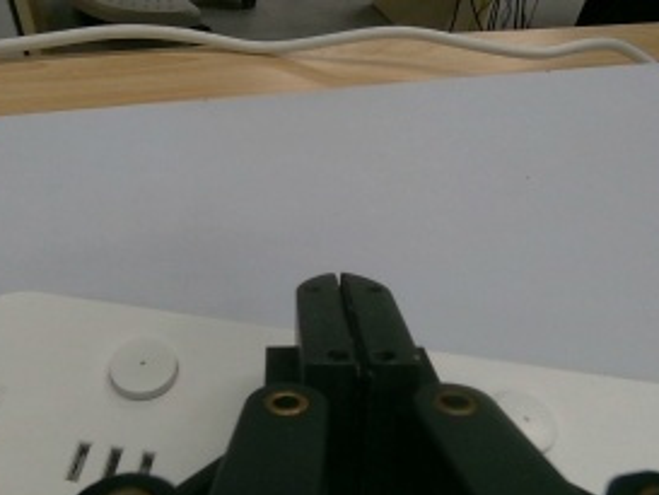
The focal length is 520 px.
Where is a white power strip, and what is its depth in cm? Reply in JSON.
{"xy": [18, 411], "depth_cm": 10.5}
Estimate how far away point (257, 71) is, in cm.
30.8
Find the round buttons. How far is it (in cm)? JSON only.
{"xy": [141, 368], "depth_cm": 11.2}
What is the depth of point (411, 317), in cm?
17.2
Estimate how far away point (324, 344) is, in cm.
8.4
